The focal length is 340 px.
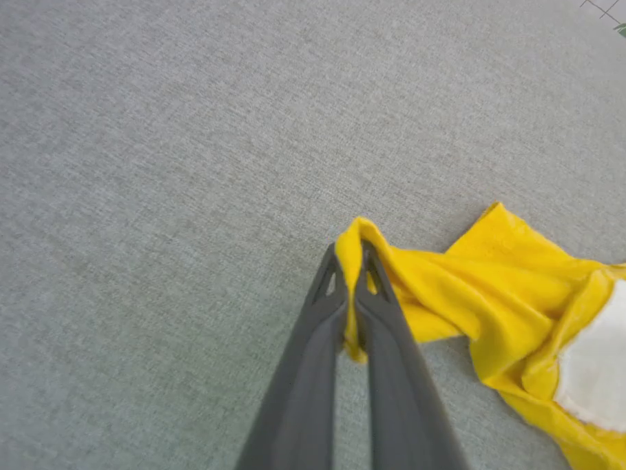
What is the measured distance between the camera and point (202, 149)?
0.141 metres

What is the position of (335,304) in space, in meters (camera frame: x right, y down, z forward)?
(0.005, 0.016, 0.078)

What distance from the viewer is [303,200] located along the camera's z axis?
0.462 ft

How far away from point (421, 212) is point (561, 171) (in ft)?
0.303

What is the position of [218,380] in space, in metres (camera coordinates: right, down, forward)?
(-0.033, 0.051, 0.121)

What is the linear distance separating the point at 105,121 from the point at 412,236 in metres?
0.134

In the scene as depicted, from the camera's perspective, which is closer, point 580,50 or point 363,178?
point 363,178

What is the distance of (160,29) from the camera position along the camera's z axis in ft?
0.510

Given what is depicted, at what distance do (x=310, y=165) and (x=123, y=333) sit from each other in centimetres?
9.5

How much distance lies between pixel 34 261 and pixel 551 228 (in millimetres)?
218

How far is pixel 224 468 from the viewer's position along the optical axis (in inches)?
4.60

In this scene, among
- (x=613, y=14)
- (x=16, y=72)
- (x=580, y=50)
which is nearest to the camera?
(x=16, y=72)

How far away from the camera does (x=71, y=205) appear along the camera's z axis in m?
0.128

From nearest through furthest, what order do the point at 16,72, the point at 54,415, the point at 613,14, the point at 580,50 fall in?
the point at 54,415
the point at 16,72
the point at 580,50
the point at 613,14

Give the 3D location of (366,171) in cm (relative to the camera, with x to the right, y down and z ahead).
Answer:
(2.4, -2.9, 14.9)

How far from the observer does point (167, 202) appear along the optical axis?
13.3cm

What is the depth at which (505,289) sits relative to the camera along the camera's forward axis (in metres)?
0.115

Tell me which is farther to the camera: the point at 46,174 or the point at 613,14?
the point at 613,14

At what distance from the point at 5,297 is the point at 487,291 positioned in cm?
16.7

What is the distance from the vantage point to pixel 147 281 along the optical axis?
0.125 metres

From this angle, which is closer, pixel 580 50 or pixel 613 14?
pixel 580 50

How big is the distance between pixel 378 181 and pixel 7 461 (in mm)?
163

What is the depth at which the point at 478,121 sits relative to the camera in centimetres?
17.1
